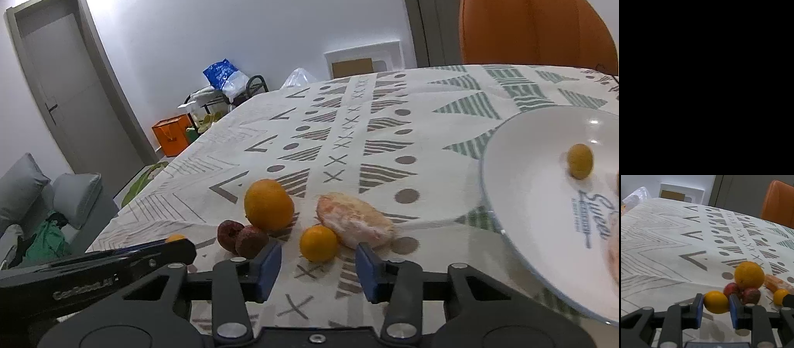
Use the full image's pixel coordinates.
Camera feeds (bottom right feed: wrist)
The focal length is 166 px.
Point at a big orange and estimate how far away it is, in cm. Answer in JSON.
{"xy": [749, 275], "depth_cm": 21.1}
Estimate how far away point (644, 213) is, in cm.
35.6
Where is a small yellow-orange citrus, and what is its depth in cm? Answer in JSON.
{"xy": [716, 302], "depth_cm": 14.0}
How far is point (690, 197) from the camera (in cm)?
158.4
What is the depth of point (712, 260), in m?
0.258
